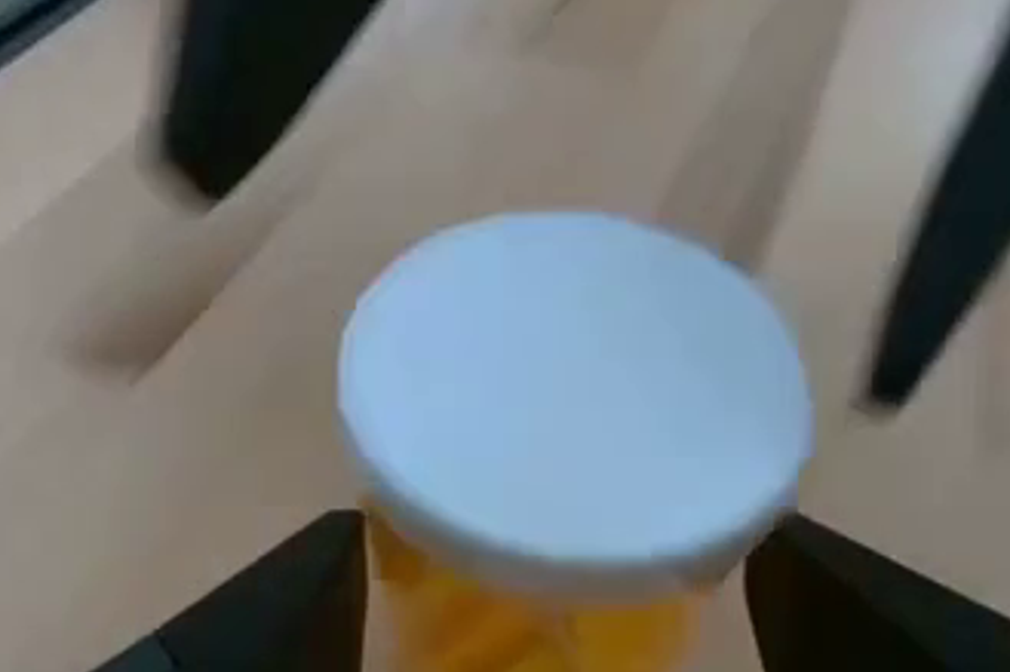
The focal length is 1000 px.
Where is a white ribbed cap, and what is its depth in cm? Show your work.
Position in the image: (572, 385)
Opposite edges: (342, 405), (808, 405)
Size in the image = 808 - 342 = 466 px
Physical size ≈ 4.4 cm
Distance = focal length * physical size / size in the image = 1000 * 4.4 / 466 = 9.4 cm
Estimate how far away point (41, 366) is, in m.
0.176
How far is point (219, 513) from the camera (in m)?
0.158
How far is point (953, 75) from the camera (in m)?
0.245
